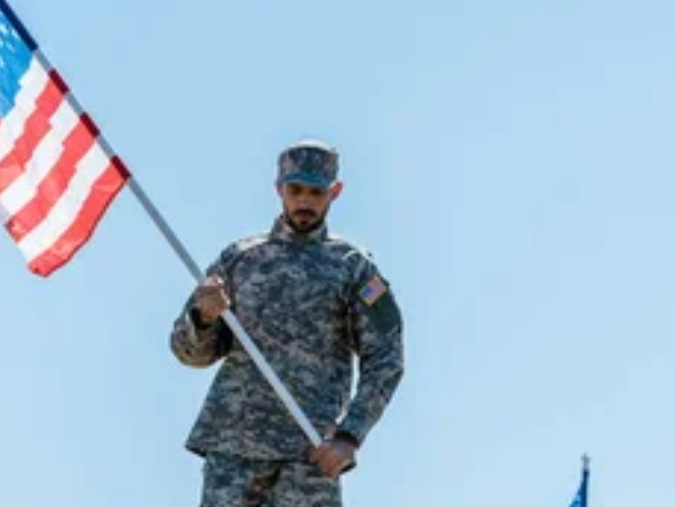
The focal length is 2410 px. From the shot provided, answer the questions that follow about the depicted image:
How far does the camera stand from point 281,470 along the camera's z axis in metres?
10.3

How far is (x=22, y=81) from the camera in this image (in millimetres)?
11202

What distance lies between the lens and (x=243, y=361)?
34.3 feet

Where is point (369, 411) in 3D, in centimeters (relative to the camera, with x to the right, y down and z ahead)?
(14, 68, 1032)

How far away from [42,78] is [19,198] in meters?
0.60

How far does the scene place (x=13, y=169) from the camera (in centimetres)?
1107

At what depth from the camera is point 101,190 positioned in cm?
1103

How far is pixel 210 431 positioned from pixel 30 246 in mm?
1281

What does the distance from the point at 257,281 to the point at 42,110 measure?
147 cm

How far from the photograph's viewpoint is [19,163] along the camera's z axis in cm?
1107

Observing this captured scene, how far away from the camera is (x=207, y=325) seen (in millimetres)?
10422

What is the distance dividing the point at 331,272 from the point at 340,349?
0.38m

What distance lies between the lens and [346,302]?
34.3 ft

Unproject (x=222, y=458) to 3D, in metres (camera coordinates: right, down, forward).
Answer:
(-0.50, 0.89, 10.41)

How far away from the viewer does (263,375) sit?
10282mm

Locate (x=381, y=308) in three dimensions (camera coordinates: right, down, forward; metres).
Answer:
(0.19, 0.24, 10.42)
